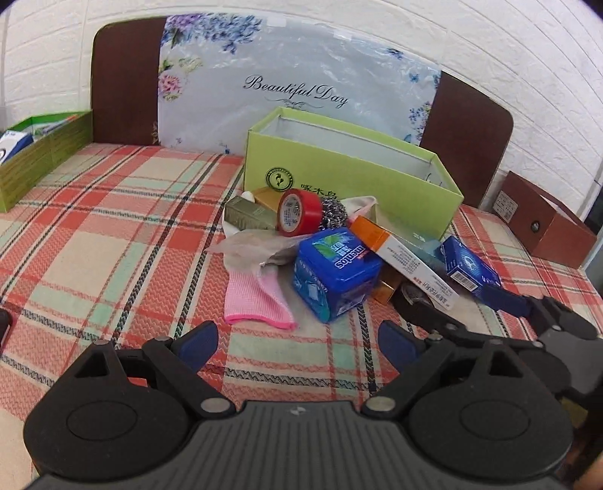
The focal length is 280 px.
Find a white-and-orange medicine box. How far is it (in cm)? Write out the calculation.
Pixel: (399, 252)
Edge pixels: (395, 269), (410, 250)
Apparent size = sqrt((410 - 395)^2 + (269 - 250)^2) = 24 px
Actual size: about 2.0 cm
Depth = focal length * actual size / apparent size = 280 * 2.0 / 24 = 23.3 cm
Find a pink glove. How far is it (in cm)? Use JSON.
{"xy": [252, 298], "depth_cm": 23.3}
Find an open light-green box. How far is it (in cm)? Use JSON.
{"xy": [350, 178], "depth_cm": 32.1}
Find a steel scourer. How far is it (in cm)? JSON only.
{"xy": [332, 214], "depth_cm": 27.3}
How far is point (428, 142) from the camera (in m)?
0.46
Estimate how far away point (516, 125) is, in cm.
43.1
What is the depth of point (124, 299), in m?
0.21
